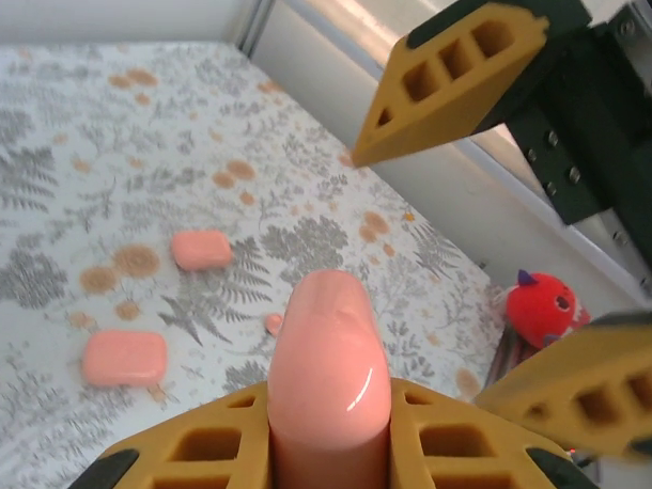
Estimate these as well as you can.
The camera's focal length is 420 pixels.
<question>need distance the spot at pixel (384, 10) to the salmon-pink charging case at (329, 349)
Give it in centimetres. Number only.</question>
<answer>80</answer>
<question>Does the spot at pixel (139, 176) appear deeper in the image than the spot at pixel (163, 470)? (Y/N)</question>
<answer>Y</answer>
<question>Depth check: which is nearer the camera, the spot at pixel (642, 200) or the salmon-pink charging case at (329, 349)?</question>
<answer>salmon-pink charging case at (329, 349)</answer>
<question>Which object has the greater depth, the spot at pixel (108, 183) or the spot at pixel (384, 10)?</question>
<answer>spot at pixel (384, 10)</answer>
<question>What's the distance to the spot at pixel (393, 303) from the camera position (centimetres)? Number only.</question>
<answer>55</answer>
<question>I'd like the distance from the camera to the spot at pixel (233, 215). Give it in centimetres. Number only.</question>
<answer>51</answer>
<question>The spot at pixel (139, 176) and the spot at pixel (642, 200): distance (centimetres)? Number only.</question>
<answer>46</answer>
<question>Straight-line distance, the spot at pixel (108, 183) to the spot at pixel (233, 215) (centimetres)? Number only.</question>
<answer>14</answer>
